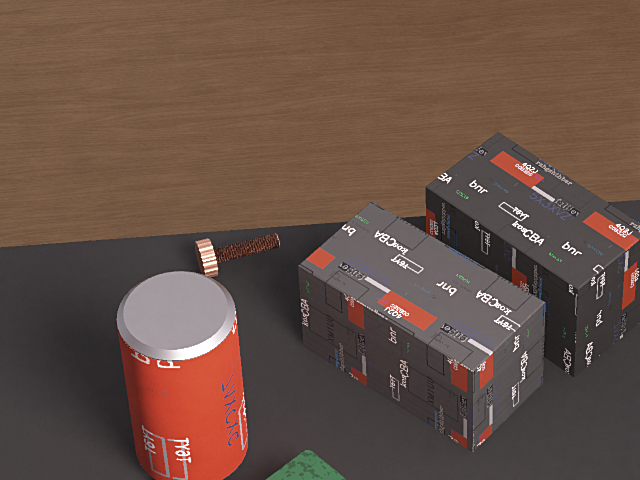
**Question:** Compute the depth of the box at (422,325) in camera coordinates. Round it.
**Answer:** Approximately 1.5 m

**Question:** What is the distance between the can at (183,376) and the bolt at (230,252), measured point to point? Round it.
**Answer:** Approximately 0.2 m

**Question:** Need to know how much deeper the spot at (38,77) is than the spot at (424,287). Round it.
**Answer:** Approximately 1.6 m

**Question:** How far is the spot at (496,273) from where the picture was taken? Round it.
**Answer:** Approximately 1.5 m

